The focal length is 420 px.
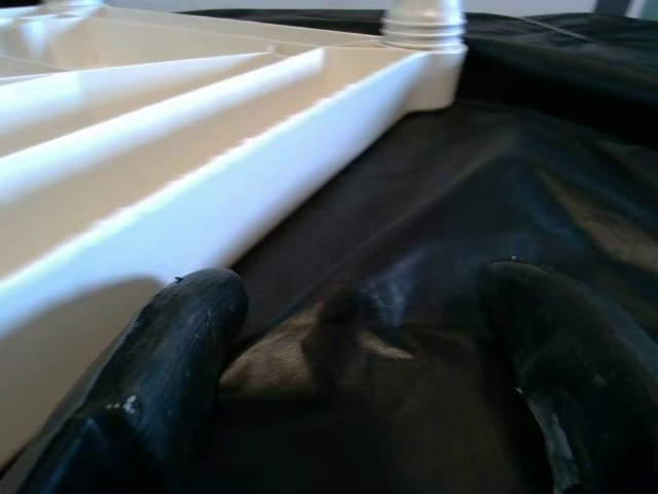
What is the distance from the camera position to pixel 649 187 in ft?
0.545

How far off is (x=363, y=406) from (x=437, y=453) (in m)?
0.017

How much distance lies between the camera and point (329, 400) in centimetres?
8.7

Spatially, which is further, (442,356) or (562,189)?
(562,189)

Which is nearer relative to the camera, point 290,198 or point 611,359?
point 611,359

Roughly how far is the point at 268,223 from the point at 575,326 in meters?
0.085

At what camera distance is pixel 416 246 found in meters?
0.124

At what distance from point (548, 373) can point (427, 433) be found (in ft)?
0.084

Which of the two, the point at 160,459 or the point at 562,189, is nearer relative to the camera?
the point at 160,459

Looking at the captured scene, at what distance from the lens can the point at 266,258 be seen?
12.4 centimetres

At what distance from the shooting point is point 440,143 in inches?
7.84

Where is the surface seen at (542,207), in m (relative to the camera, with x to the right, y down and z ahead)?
(0.076, -0.012, 0.148)

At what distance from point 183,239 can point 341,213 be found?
0.214ft

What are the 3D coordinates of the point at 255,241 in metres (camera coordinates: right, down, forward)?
(-0.022, 0.000, 0.124)

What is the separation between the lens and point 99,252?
74 millimetres

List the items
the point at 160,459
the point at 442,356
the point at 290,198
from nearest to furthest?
the point at 160,459 → the point at 442,356 → the point at 290,198

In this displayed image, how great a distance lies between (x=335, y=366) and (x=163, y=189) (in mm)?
54

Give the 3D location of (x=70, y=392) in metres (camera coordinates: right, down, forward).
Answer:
(-0.040, 0.023, 0.063)

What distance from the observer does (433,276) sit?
0.116 meters

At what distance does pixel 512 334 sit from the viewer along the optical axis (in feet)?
0.279

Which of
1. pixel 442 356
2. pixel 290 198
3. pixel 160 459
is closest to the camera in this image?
pixel 160 459

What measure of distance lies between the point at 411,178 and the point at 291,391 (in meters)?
0.103

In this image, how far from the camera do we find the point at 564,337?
0.070 m
